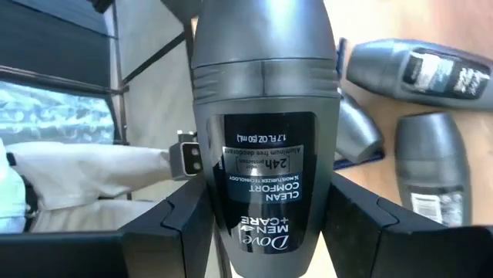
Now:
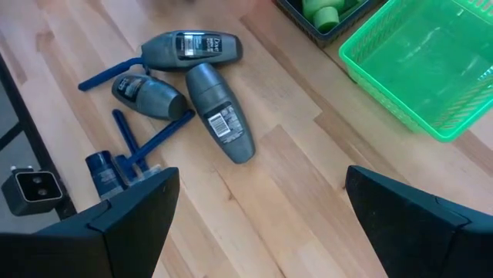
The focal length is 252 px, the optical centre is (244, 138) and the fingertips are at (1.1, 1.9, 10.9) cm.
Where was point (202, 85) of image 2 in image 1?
[425, 151]
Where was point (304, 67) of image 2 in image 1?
out of view
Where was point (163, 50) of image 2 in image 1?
[383, 67]
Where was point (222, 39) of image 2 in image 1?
[490, 77]
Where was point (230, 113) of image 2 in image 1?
[453, 203]
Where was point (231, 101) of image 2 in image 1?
[464, 185]
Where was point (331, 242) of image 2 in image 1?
out of view
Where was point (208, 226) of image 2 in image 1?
out of view
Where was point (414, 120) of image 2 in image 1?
out of view
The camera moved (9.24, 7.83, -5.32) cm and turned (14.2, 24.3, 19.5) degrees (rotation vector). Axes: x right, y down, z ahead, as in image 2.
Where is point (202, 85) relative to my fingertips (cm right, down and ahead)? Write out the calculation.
Match in image 1: (425, 151)
Lens distortion: small
Without the rotation = (425, 151) rotated by (-14.2, -24.3, -19.5) degrees = (302, 171)
Shift in x = 302 - 202 = 100 px
Pixels from centre = 302 - 244 = 58 px
Depth = (focal length * move right - pixels from centre * move ahead) / shift = (252 * 9.24 - 58 * (-5.32)) / 100 = (2328.48 - (-308.56)) / 100 = 2637.04 / 100 = 26.4 cm
Right of the camera = (x - centre x) * depth / focal length = (202 - 244) * 26.4 / 252 = -4.4 cm
Down from the camera = (y - centre y) * depth / focal length = (85 - 138) * 26.4 / 252 = -5.6 cm
From the fingertips = (right, down, depth) - fingertips = (-4.4, -5.6, 26.4) - (1.1, 1.9, 10.9) = (-5.5, -7.5, 15.5) cm
Between the fingers? no
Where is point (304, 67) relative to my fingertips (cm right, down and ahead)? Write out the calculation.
Match in image 1: out of view, so can't triangulate
Estimated depth: about 27.9 cm
Right of the camera = (x - centre x) * depth / focal length = (304 - 244) * 27.9 / 252 = 6.6 cm
Down from the camera = (y - centre y) * depth / focal length = (67 - 138) * 27.9 / 252 = -7.9 cm
From the fingertips = (right, down, depth) - fingertips = (6.6, -7.9, 27.9) - (1.1, 1.9, 10.9) = (5.5, -9.8, 17.0) cm
Between the fingers? no
